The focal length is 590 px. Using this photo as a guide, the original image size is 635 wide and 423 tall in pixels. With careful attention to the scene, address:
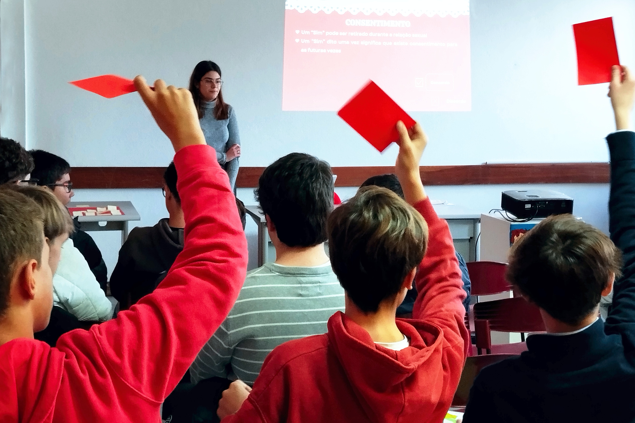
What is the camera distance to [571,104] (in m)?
5.05

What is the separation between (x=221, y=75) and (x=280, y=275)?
3.40 meters

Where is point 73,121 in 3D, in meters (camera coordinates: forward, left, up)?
(4.23, 1.74, 0.64)

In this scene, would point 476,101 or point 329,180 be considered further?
point 476,101

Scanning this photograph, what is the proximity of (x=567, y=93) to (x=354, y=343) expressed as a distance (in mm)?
4808

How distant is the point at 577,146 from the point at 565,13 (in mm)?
1122

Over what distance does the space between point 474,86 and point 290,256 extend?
395 cm

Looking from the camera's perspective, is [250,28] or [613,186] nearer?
[613,186]

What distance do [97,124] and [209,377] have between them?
3391 mm

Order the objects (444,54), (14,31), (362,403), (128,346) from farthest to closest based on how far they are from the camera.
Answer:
(444,54) → (14,31) → (362,403) → (128,346)

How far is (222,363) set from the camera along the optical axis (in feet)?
4.38

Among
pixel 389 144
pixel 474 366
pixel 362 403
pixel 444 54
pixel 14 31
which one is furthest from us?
pixel 444 54

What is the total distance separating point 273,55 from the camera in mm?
4523

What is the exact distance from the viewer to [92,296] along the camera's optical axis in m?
1.91

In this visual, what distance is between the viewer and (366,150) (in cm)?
481

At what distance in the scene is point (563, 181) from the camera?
5.10 m

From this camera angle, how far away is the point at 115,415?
0.72m

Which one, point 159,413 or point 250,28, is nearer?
point 159,413

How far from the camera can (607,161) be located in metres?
5.15

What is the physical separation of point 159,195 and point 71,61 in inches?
44.2

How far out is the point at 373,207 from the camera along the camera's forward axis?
94cm

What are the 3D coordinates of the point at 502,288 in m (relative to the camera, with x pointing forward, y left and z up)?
(2.40, -0.75, -0.31)

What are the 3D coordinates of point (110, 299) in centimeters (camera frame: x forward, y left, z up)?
(439, 153, -65)
